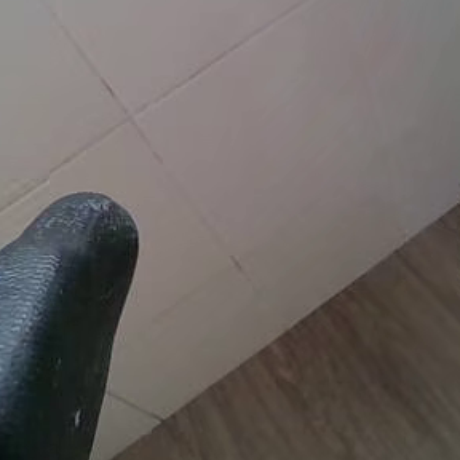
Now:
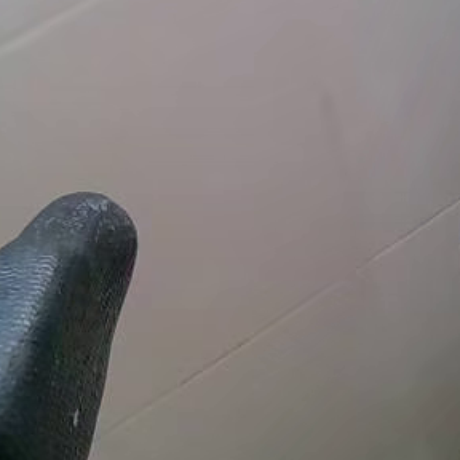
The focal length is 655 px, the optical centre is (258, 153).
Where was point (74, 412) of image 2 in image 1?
on the gripper
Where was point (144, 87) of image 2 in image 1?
out of view
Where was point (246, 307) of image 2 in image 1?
[252, 15]
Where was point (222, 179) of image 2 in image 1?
out of view
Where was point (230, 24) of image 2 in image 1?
out of view
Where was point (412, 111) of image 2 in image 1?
out of view
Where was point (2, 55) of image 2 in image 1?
out of view
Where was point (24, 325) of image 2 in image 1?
on the gripper
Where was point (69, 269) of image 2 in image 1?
on the gripper
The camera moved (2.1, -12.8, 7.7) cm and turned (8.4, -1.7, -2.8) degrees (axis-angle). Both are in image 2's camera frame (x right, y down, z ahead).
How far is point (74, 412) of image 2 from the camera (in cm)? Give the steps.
Same point in image 1: it moves with the camera, so can't triangulate
Depth ~ 7.1 cm
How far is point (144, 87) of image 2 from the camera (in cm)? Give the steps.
Same point in image 1: out of view, so can't triangulate
Depth ~ 28.4 cm
